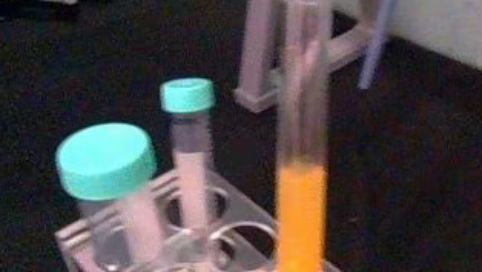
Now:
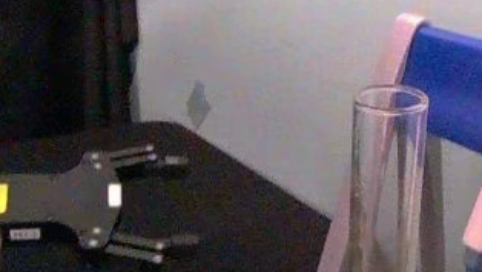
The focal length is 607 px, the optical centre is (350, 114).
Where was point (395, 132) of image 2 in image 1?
moved
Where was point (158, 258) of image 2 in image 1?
[71, 0]
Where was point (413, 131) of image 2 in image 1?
moved
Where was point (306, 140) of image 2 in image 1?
out of view
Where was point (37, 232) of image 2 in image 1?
out of view
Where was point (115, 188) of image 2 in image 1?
out of view
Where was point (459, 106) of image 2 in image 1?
out of view
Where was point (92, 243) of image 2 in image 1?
out of view
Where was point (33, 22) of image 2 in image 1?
out of view
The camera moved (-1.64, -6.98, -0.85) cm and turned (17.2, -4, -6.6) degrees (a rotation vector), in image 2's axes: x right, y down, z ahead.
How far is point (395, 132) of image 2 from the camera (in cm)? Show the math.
Same point in image 1: it moved, so can't triangulate
Depth by eye ≈ 12.5 cm
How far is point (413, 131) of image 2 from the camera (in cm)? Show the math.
Same point in image 1: it moved, so can't triangulate
Depth by eye ≈ 12.6 cm
